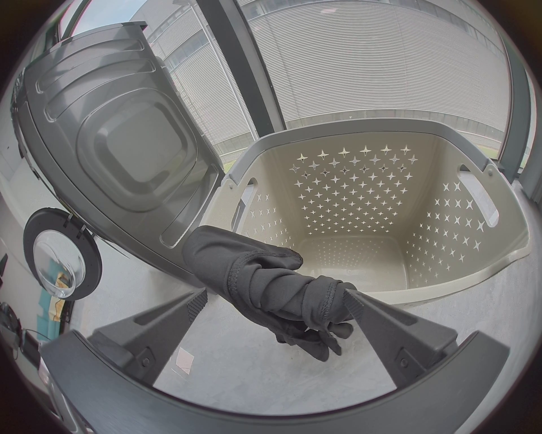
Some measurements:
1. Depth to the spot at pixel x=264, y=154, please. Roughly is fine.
Roughly 10 in from the viewpoint.
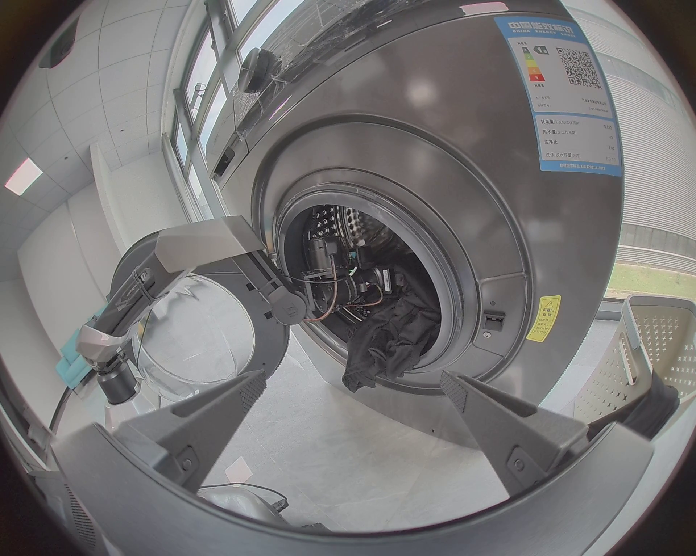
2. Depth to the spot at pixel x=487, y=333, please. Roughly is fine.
Roughly 7 in from the viewpoint.
